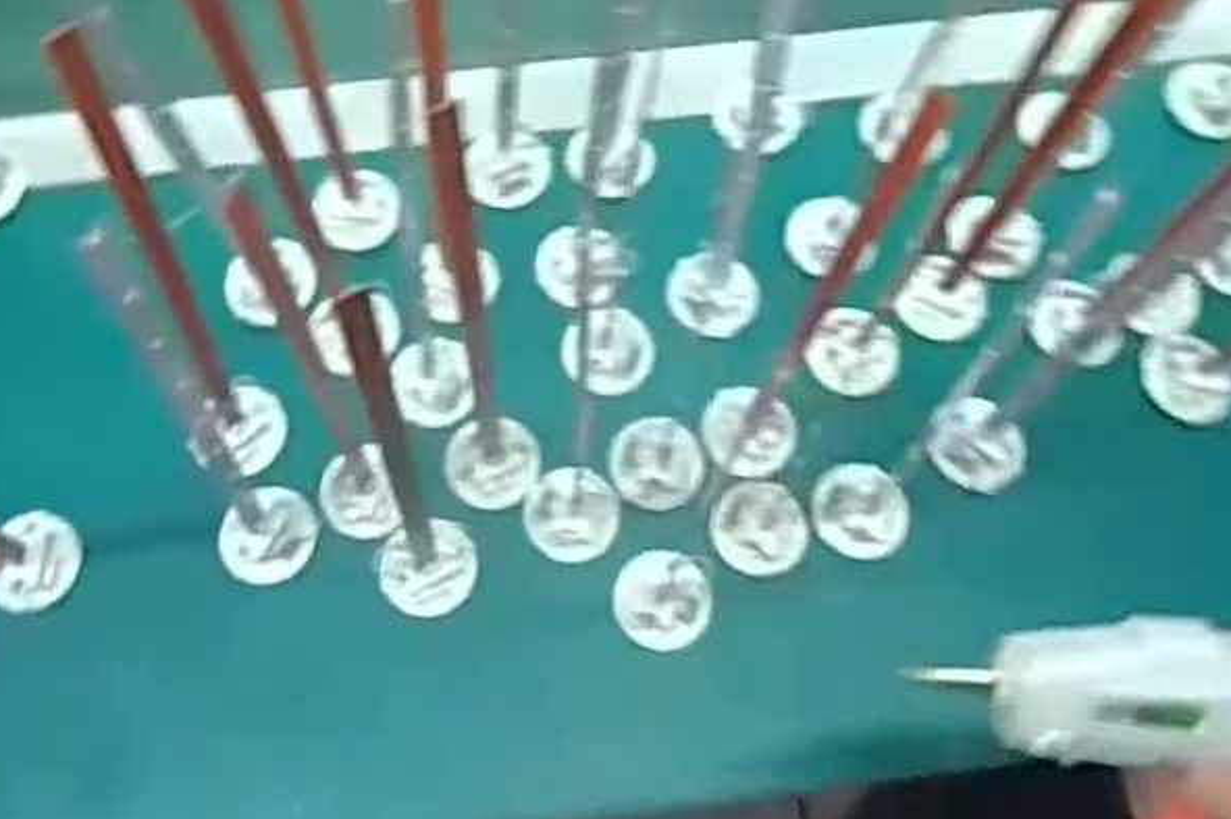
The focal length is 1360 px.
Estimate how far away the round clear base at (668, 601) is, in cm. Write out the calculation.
Opposite edges: (609, 601), (714, 601)
Actual size: about 4.3 cm
Size in the image = 714 - 609 = 105 px
Distance = focal length * actual size / size in the image = 1360 * 4.3 / 105 = 55.7 cm
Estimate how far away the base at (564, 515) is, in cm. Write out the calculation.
Opposite edges: (520, 515), (621, 515)
Actual size: about 4.3 cm
Size in the image = 621 - 520 = 101 px
Distance = focal length * actual size / size in the image = 1360 * 4.3 / 101 = 57.9 cm
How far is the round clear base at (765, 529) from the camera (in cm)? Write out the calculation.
Opposite edges: (707, 529), (810, 529)
Actual size: about 4.3 cm
Size in the image = 810 - 707 = 103 px
Distance = focal length * actual size / size in the image = 1360 * 4.3 / 103 = 56.8 cm
